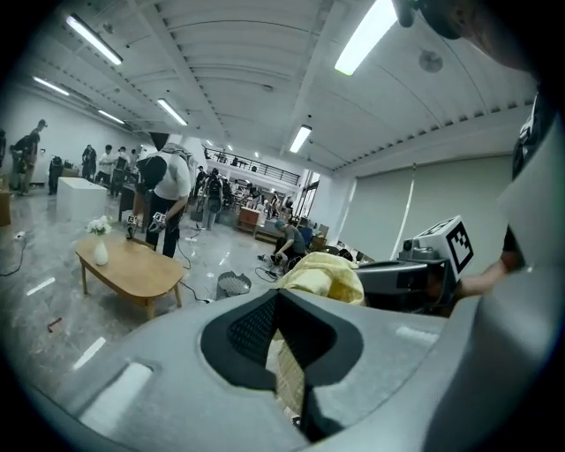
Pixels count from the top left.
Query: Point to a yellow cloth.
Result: 328,276
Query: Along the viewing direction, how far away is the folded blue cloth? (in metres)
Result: no folded blue cloth in view
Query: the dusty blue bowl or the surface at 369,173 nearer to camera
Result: not visible
